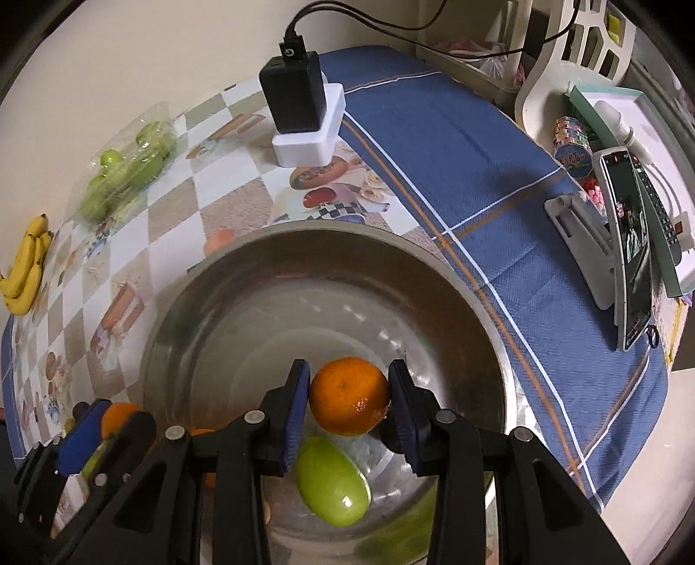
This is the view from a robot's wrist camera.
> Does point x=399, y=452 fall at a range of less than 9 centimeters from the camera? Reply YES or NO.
NO.
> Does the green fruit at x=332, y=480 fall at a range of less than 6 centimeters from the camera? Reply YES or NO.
NO.
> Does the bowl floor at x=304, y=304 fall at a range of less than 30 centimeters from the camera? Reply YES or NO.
YES.
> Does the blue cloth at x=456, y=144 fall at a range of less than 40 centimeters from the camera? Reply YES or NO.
YES.
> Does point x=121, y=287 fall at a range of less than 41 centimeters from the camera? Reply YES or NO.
YES.
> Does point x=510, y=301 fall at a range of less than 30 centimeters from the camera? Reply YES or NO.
YES.
